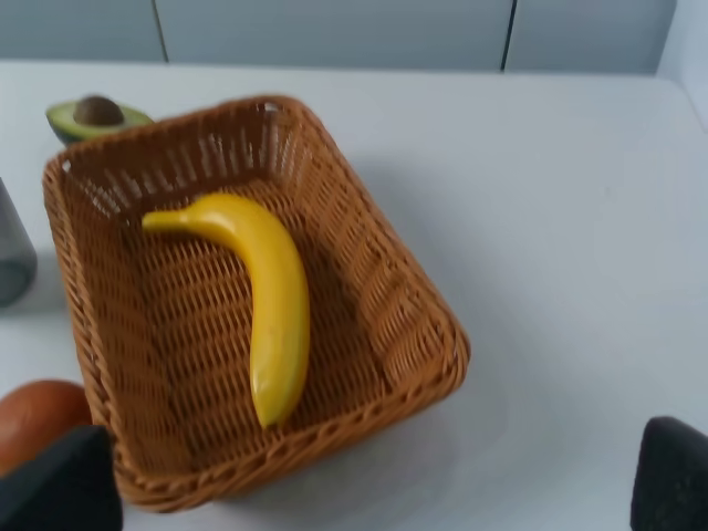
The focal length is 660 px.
Question: Along the direction of approach, how far does the banana seen at [267, 297] lie ahead of the tips?
Answer: 28.0 centimetres

Question: fingertips—the basket seen at [409, 300] distance?
Answer: 28.9 centimetres

Question: If the gripper were to line up with the banana seen at [267, 297], would it shift left or right?
Answer: Left

